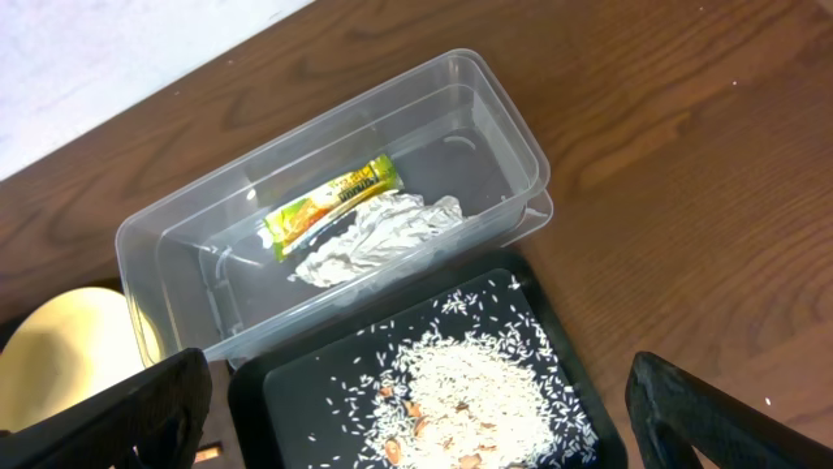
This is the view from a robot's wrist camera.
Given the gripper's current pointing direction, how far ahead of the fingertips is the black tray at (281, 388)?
Around 211 mm.
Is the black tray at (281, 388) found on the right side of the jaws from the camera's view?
No.
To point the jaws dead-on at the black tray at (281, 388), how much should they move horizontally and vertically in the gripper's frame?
Left 118 mm / down 212 mm.
